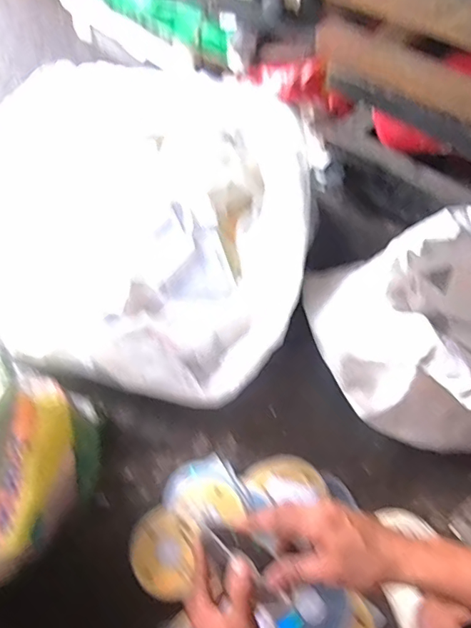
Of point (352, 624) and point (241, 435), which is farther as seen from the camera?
point (241, 435)

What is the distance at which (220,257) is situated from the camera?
805mm

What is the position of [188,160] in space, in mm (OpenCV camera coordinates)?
(-81, -263, 880)

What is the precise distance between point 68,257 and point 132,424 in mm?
311

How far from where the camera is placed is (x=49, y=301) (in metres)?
0.860

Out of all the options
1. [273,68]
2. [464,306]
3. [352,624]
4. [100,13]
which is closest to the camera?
[352,624]

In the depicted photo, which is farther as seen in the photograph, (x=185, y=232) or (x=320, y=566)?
(x=185, y=232)

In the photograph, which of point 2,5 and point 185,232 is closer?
point 185,232

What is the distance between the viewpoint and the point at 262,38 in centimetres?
100.2

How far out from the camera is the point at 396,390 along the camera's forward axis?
2.275ft

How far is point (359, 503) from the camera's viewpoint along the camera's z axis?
0.794m

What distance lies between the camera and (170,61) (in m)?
1.196

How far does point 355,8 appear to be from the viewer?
0.738 metres

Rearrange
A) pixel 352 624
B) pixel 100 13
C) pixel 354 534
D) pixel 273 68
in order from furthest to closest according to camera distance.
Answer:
pixel 100 13 > pixel 273 68 > pixel 352 624 > pixel 354 534

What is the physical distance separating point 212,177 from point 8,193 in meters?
0.333

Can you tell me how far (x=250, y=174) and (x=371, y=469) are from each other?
0.532 meters

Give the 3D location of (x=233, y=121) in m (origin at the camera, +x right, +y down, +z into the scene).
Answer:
(-0.005, -0.373, 0.999)

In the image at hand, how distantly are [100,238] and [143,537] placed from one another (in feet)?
1.658

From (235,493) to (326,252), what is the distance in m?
0.561

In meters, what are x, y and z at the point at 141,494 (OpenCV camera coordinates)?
(-0.158, 0.304, 0.828)

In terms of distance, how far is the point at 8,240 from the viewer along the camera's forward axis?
0.826 metres

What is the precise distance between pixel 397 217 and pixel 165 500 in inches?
27.81

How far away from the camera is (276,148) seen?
2.793 ft
